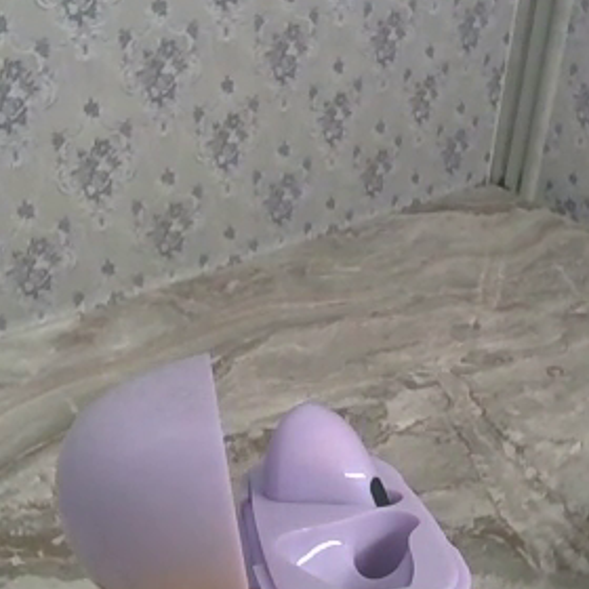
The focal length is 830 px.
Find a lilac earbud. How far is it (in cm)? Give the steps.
Location: (318, 463)
Edges: (267, 452), (372, 456)
Size in the image = sqrt((372 - 267)^2 + (456 - 452)^2) = 105 px
True size ≈ 1.2 cm
Depth = focal length * true size / size in the image = 830 * 1.2 / 105 = 9.5 cm
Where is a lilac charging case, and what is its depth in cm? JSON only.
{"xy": [352, 583], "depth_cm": 8.1}
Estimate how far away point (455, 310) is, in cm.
67.6
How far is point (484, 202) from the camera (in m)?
0.859
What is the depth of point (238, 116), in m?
0.678
